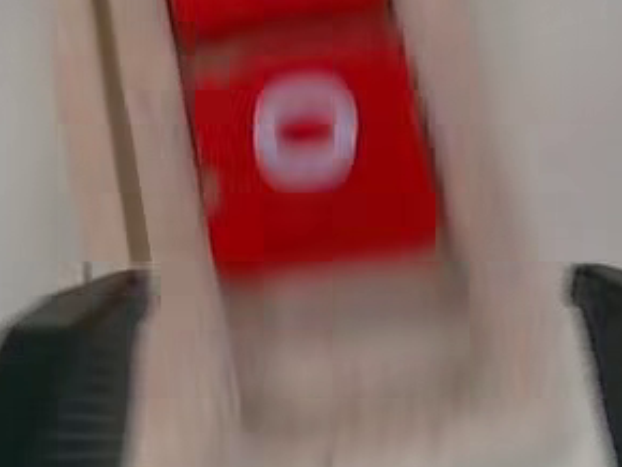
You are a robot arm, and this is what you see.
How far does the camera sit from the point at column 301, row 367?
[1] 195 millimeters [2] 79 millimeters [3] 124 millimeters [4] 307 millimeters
3
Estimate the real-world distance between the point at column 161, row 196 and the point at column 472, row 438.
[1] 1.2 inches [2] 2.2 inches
2
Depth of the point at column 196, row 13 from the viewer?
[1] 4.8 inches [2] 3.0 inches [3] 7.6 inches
1
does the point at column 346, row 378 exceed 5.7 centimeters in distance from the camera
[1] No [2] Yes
2
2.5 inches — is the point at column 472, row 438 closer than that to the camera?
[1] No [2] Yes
1
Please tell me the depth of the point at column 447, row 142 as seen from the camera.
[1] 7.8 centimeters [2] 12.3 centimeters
2
